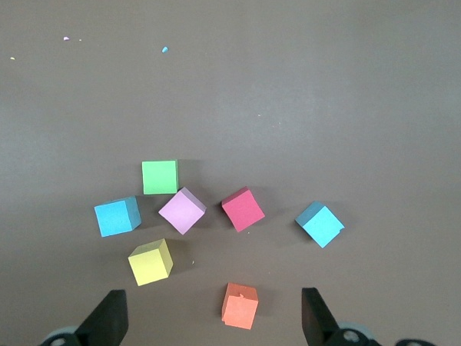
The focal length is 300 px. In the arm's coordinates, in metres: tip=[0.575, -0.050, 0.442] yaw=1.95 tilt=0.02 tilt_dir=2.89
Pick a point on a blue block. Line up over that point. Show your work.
Blue block: pixel (119, 217)
Where the gripper would land: (225, 191)
Offset right in the picture: about -0.193 m
Offset up in the picture: about -0.036 m
Picture right, in the arm's axes = (cos(yaw), sin(yaw)) = (cos(1.95), sin(1.95)) = (-0.370, 0.929)
Picture up, in the arm's axes = (-sin(yaw), cos(yaw)) = (-0.929, -0.370)
Move = offset right * picture right + offset up * picture up = -0.193 * (-0.370, 0.929) + (-0.036) * (-0.929, -0.370) = (0.105, -0.166) m
Target = tip + move = (0.575, -0.050) + (0.105, -0.166) = (0.680, -0.216) m
Distance to move = sqrt(0.105^2 + (-0.166)^2) = 0.196 m
Lined up to begin with (within 0.02 m)? 0.196 >= 0.02, so no
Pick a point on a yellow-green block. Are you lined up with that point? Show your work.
Yellow-green block: pixel (151, 263)
Where the gripper would land: (225, 191)
Offset right in the picture: about -0.139 m
Offset up in the picture: about -0.125 m
Picture right, in the arm's axes = (cos(yaw), sin(yaw)) = (cos(1.95), sin(1.95)) = (-0.370, 0.929)
Picture up, in the arm's axes = (-sin(yaw), cos(yaw)) = (-0.929, -0.370)
Move = offset right * picture right + offset up * picture up = -0.139 * (-0.370, 0.929) + (-0.125) * (-0.929, -0.370) = (0.168, -0.083) m
Target = tip + move = (0.575, -0.050) + (0.168, -0.083) = (0.743, -0.133) m
Distance to move = sqrt(0.168^2 + (-0.083)^2) = 0.187 m
Lined up (within 0.02 m)? 0.187 >= 0.02, so no
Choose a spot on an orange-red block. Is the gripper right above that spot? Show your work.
Orange-red block: pixel (240, 304)
Where the gripper would land: (225, 191)
Offset right in the picture: about 0.027 m
Offset up in the picture: about -0.214 m
Picture right, in the arm's axes = (cos(yaw), sin(yaw)) = (cos(1.95), sin(1.95)) = (-0.370, 0.929)
Picture up, in the arm's axes = (-sin(yaw), cos(yaw)) = (-0.929, -0.370)
Move = offset right * picture right + offset up * picture up = 0.027 * (-0.370, 0.929) + (-0.214) * (-0.929, -0.370) = (0.189, 0.104) m
Target = tip + move = (0.575, -0.050) + (0.189, 0.104) = (0.764, 0.054) m
Distance to move = sqrt(0.189^2 + 0.104^2) = 0.216 m
Lined up (within 0.02 m)? 0.216 >= 0.02, so no
